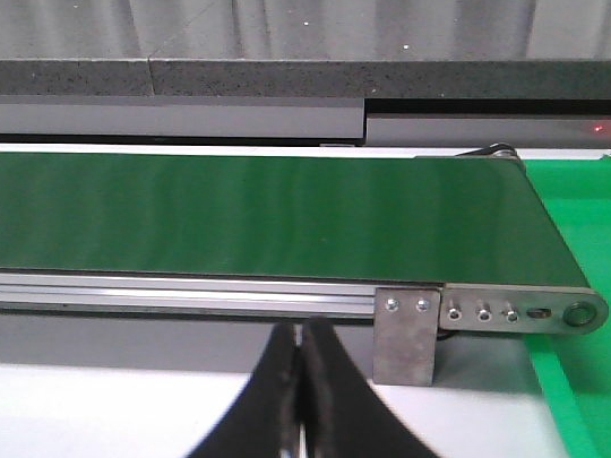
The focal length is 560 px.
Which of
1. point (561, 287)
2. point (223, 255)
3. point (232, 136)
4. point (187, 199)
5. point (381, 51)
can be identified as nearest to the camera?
point (561, 287)

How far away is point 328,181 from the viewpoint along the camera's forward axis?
38.6cm

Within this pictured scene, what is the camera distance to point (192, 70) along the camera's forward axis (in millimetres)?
558

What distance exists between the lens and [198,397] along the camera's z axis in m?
0.32

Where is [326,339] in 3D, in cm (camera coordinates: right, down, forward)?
(0.4, 2.0, 10.4)

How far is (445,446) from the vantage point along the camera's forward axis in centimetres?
29.2

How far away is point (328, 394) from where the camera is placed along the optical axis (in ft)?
0.28

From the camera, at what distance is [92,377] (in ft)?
1.09

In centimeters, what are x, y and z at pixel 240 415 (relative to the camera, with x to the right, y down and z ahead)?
(-0.9, 2.6, 8.0)

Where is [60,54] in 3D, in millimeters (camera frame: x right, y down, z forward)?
(-256, -182, 576)

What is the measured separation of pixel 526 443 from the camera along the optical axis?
0.29 meters

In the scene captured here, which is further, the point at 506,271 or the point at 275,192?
the point at 275,192

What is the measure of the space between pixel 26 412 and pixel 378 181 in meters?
0.26

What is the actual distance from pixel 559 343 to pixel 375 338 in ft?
0.40

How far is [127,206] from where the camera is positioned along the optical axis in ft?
1.19

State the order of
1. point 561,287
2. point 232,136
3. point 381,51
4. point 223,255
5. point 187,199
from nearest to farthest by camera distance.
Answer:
point 561,287
point 223,255
point 187,199
point 381,51
point 232,136

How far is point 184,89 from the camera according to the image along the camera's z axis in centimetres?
57.0

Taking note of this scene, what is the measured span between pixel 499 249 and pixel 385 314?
7.6cm

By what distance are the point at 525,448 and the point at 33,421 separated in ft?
0.85

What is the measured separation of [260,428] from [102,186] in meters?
0.34

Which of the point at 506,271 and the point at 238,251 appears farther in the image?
the point at 238,251

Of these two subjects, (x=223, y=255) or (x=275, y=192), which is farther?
(x=275, y=192)

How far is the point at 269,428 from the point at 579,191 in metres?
0.48
